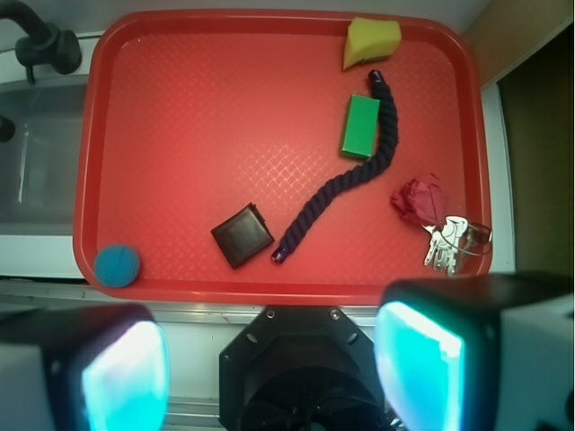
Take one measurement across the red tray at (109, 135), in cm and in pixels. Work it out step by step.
Real size ≈ 42.1 cm
Edge pixels: (80, 155), (486, 160)
Apparent size = √((486 − 80)² + (160 − 155)²) = 406 px
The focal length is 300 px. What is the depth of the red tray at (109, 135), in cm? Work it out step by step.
Distance = focal length × real size / apparent size = 300 × 42.1 / 406 = 31.1 cm
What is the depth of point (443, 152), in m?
0.308
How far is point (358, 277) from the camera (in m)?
0.296
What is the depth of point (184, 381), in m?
0.296
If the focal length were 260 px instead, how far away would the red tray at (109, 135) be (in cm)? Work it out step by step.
Distance = focal length × real size / apparent size = 260 × 42.1 / 406 = 27.0 cm
